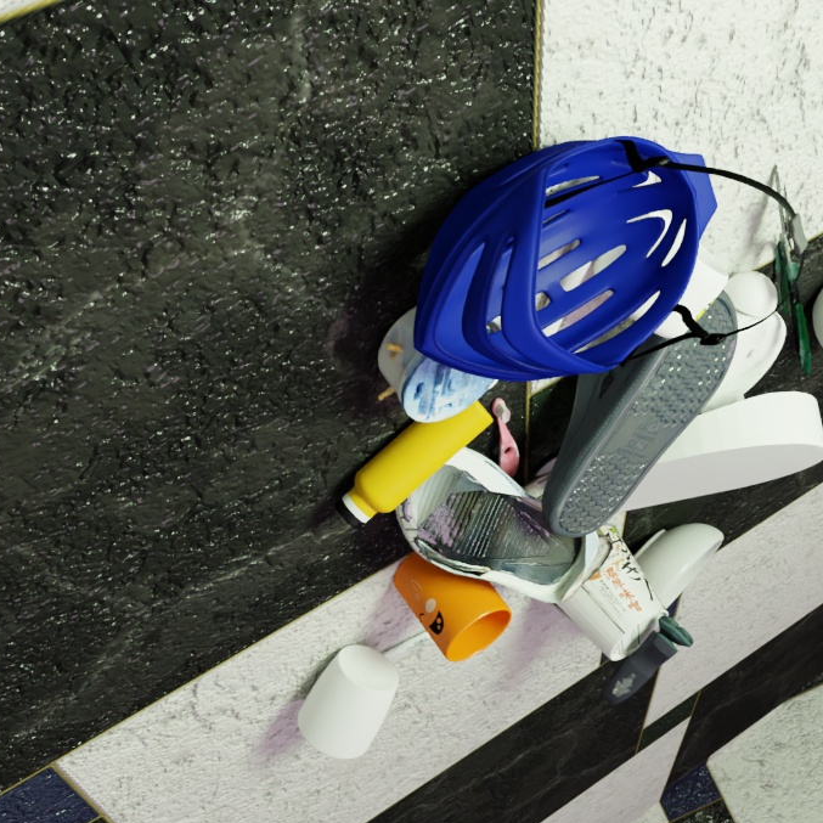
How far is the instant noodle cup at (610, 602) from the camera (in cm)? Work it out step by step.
Edges: (584, 538), (659, 617)
True size parallel to the image plane ≈ 12.9 cm
Apparent size = √((659 − 584)² + (617 − 538)²) = 109 px
Focal length ≈ 1120 px
Distance from the camera = focal length × true size / apparent size = 1120 × 12.9 / 109 = 132.6 cm
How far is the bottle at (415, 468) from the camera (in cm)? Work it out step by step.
Edges: (348, 514), (478, 401)
True size parallel to the image plane ≈ 14.1 cm
Apparent size = √((478 − 348)² + (514 − 401)²) = 172 px
Distance from the camera = focal length × true size / apparent size = 1120 × 14.1 / 172 = 91.8 cm
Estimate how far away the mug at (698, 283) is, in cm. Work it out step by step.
Edges: (599, 340), (697, 247)
True size parallel to the image plane ≈ 10.9 cm
Apparent size = √((697 − 599)² + (340 − 247)²) = 135 px
Distance from the camera = focal length × true size / apparent size = 1120 × 10.9 / 135 = 90.4 cm
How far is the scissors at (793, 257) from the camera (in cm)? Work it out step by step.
Edges: (776, 165), (807, 374)
True size parallel to the image plane ≈ 19.8 cm
Apparent size = √((807 − 776)² + (374 − 165)²) = 211 px
Distance from the camera = focal length × true size / apparent size = 1120 × 19.8 / 211 = 105.1 cm
